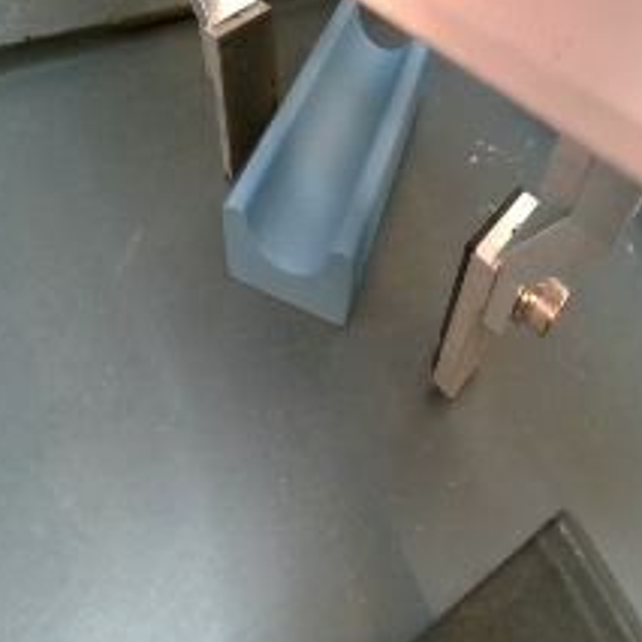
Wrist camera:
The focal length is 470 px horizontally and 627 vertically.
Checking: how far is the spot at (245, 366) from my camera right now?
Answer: 5 inches.
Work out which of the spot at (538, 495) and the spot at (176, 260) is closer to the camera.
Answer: The spot at (538, 495).
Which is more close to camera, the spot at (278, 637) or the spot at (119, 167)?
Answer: The spot at (278, 637).
